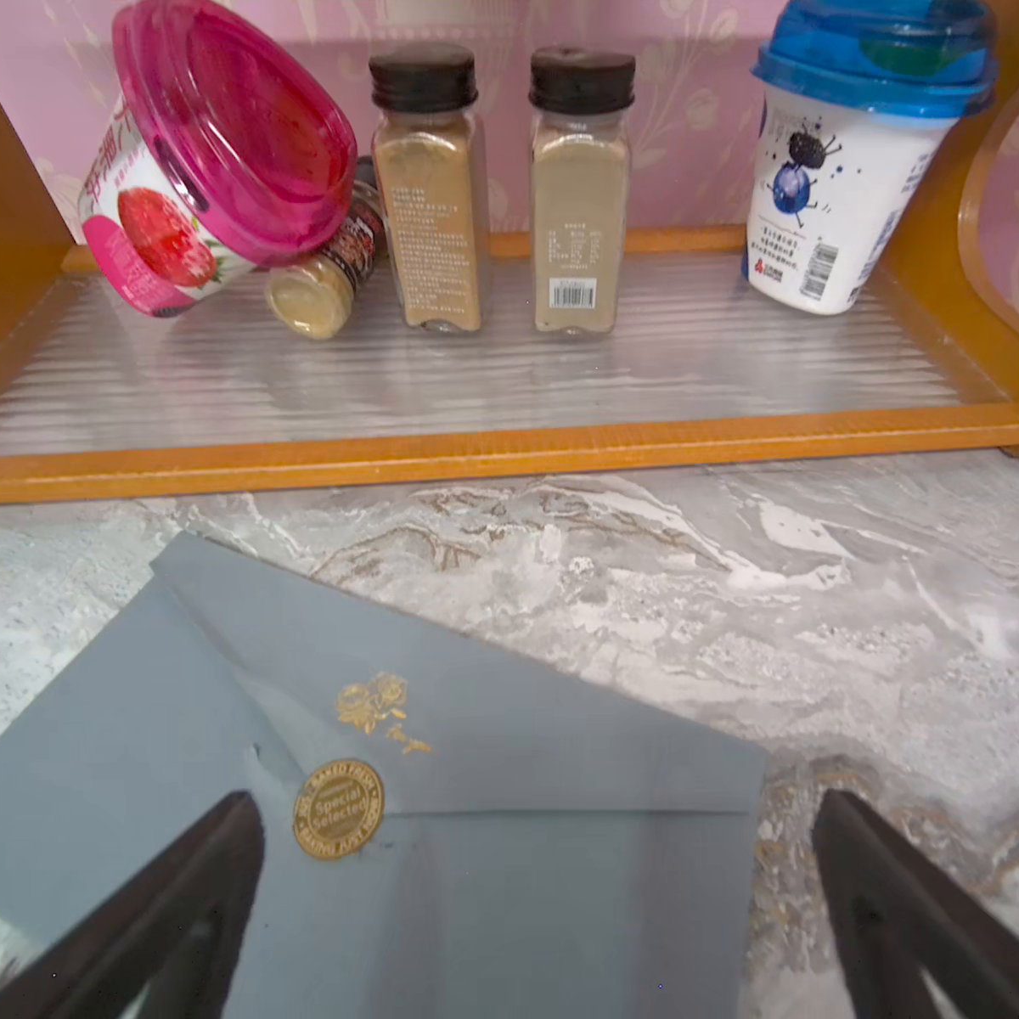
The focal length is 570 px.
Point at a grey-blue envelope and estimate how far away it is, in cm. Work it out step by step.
Location: (423, 792)
Edge pixels: (24, 709), (741, 972)
Span in the image = √((741 − 24)² + (972 − 709)²) = 764 px
True span ≈ 22.1 cm
Depth = focal length × true span ÷ span in the image = 570 × 22.1 ÷ 764 = 16.5 cm
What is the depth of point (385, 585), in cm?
21.3
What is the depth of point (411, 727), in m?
0.18
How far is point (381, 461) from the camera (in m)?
0.22
